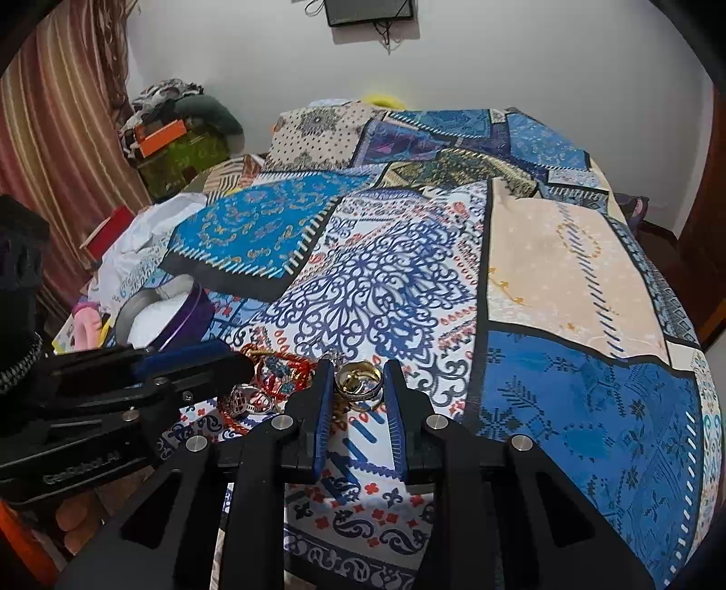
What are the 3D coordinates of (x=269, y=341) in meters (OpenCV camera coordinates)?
(-0.047, 0.023, 0.151)

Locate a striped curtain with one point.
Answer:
(54, 136)

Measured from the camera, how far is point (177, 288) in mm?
225

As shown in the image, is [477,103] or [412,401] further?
[477,103]

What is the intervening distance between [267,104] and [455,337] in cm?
169.0

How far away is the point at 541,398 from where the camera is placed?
99mm

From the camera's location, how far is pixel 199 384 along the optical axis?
0.315ft

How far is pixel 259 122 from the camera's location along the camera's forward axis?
1.36 m

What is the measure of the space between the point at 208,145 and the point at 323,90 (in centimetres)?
74.9

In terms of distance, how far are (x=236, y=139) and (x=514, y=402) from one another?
192.8 centimetres

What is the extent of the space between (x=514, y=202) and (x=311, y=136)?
0.47 m

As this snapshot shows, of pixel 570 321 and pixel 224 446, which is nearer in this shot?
pixel 224 446

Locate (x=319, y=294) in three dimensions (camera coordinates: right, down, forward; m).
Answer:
(-0.020, -0.003, 0.164)

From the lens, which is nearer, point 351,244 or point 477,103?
point 351,244

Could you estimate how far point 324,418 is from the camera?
82 millimetres

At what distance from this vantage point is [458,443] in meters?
0.07

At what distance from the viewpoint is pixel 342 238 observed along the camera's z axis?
267 millimetres

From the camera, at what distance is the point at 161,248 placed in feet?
1.05
